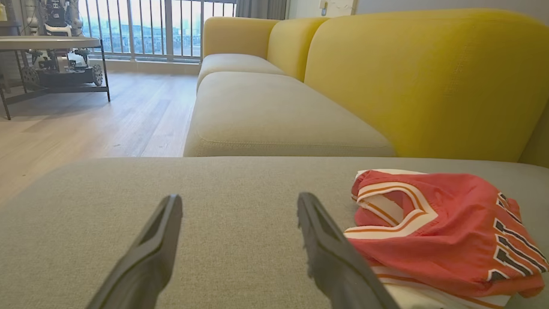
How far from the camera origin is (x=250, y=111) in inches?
34.90

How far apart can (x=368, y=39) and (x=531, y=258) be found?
991mm

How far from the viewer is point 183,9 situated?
369.7cm

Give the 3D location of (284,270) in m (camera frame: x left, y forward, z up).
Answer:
(-0.010, 0.284, -0.114)

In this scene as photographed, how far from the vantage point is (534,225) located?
0.414 metres

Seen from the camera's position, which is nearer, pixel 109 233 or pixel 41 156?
pixel 109 233

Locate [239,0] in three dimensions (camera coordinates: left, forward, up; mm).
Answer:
(418, 3577, 1830)

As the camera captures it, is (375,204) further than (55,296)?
Yes

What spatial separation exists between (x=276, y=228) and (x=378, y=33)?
3.071 ft

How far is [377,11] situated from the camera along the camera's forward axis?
170.0 centimetres

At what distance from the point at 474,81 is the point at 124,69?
12.739 ft

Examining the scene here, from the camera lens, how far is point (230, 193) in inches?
15.71

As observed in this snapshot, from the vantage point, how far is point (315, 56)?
1.629 meters

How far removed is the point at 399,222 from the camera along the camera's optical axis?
1.100ft

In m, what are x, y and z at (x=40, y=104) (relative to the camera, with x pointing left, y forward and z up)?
(1.745, 2.004, 0.384)

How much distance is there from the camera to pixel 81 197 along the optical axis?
14.22 inches

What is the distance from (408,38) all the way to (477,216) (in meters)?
0.758

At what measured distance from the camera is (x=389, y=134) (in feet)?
3.051

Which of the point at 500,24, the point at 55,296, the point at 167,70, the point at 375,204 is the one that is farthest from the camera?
the point at 167,70

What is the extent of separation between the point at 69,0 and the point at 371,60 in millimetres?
2700

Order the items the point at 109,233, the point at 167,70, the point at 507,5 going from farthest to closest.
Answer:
the point at 167,70, the point at 507,5, the point at 109,233

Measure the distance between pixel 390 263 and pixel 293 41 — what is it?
1.942 meters

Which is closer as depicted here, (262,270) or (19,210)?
(262,270)
